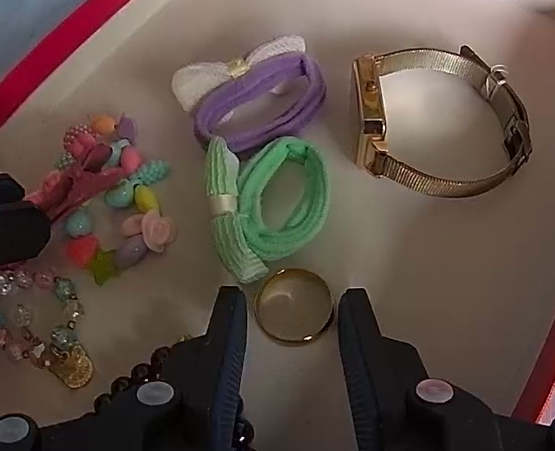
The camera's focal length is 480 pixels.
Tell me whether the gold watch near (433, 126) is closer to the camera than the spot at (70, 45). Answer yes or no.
Yes.

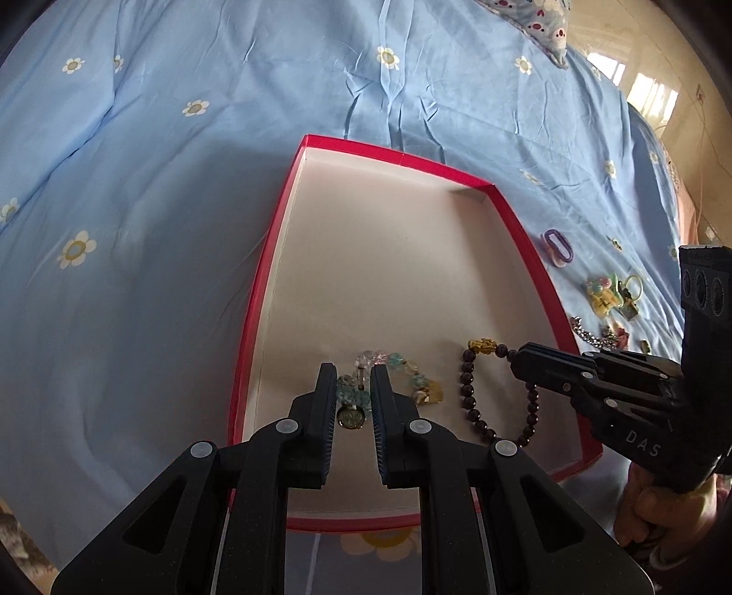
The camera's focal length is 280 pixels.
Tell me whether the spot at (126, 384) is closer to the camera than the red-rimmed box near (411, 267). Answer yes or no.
Yes.

